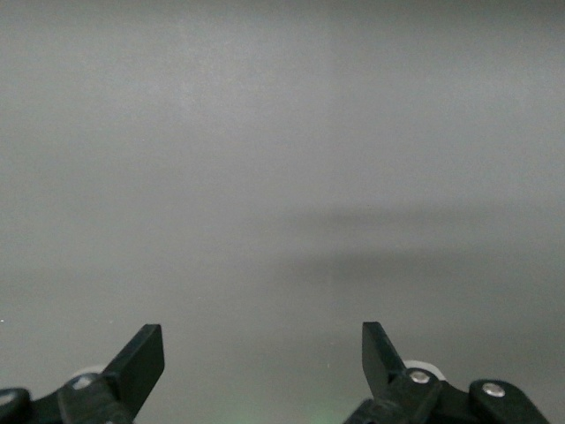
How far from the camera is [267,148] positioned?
1.714 feet

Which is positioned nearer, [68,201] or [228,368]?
[68,201]

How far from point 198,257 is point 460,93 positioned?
1.571 ft

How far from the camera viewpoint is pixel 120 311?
0.585 meters

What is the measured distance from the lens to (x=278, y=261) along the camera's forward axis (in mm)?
565

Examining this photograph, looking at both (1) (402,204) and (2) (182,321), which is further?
(2) (182,321)

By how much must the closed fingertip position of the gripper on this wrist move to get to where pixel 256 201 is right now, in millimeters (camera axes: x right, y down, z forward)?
(-35, -84, 378)

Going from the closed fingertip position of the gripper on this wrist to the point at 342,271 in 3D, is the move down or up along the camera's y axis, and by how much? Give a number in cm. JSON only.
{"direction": "down", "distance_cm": 3.1}

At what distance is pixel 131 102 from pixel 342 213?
36.2cm

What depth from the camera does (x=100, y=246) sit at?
558 mm

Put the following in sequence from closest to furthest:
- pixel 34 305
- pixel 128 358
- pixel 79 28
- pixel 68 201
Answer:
pixel 128 358 < pixel 79 28 < pixel 68 201 < pixel 34 305

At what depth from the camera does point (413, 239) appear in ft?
1.833

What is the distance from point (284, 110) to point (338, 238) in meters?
0.218

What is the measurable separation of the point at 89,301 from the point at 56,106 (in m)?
0.319

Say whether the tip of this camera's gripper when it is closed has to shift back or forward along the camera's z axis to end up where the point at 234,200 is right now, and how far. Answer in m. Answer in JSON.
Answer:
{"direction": "forward", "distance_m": 0.377}

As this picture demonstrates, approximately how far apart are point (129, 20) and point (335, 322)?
1.858 ft

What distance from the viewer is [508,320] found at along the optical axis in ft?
1.950

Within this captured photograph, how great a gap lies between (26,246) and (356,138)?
1.830ft

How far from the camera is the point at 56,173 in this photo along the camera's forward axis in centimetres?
52.9

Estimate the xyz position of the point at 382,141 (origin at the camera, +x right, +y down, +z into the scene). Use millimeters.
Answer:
(149, -113, 521)

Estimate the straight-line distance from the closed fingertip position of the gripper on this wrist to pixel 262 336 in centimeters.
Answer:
46.0

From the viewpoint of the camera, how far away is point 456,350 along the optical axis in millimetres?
608

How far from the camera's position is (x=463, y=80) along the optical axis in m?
0.501

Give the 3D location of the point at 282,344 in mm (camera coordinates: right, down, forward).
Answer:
(-4, 228, 603)

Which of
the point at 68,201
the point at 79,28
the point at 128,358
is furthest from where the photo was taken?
the point at 68,201

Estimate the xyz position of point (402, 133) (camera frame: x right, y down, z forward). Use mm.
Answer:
(178, -125, 518)

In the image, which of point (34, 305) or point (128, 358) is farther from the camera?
point (34, 305)
